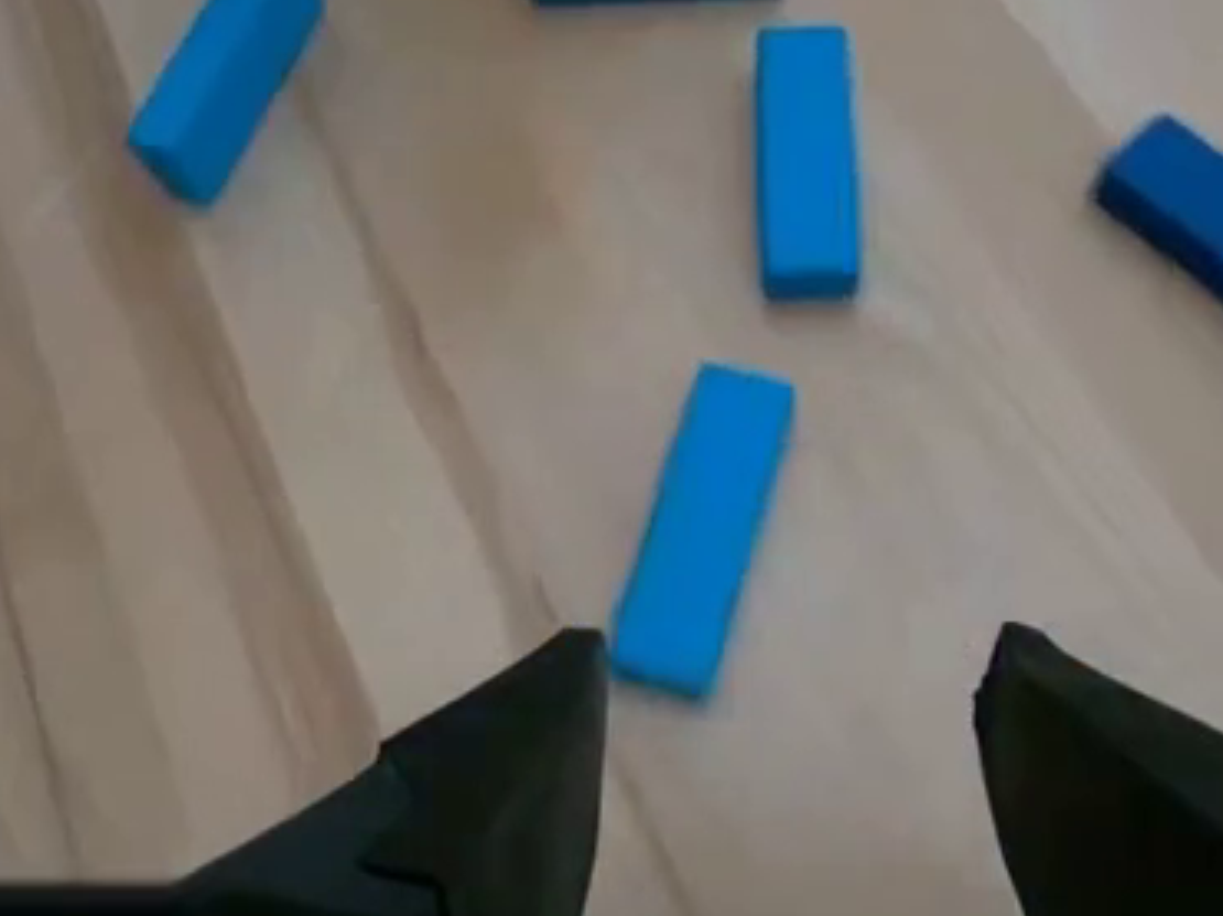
(1) How long is the blue bar seen at column 709, row 504 from one end to the other?
Options: 7.6 cm | 3.8 cm | 5.4 cm
Solution: 7.6 cm
(2) For the blue bar seen at column 709, row 504, is its width over 1 cm?
Options: Yes | No
Solution: Yes
(3) How far back from the lens is the blue bar seen at column 709, row 504?
Options: 11.3 cm | 24.5 cm
Solution: 24.5 cm
